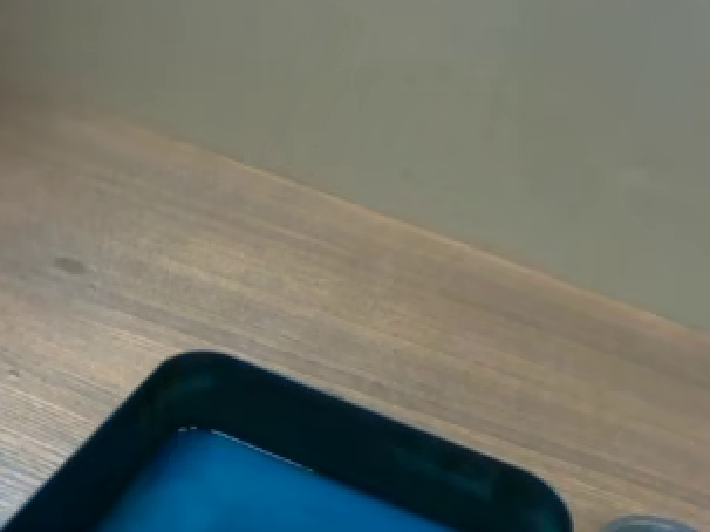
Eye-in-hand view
Compare the depth of the point at (680, 362) and the point at (619, 446). Which is farther? Answer in a sentence.
The farther one is the point at (680, 362).
Along the viewing direction, how far away is the point at (275, 448)? Answer in a sentence.
That's 35.2 centimeters.
Tell me how far into the scene the point at (399, 476) sits, measured from the camera. Tell me briefly.
Close to 33.7 centimeters.
Compare the point at (654, 291) with the point at (284, 289): which one is closer to the camera? Tell me briefly.
Should be the point at (284, 289).
What's the depth of the point at (364, 383) in this frame? Tell me briefly.
Around 42.7 centimeters.
How much is the distance from the point at (619, 446) to the point at (680, 362)? Answer in a sentence.
It's about 14.4 centimeters.
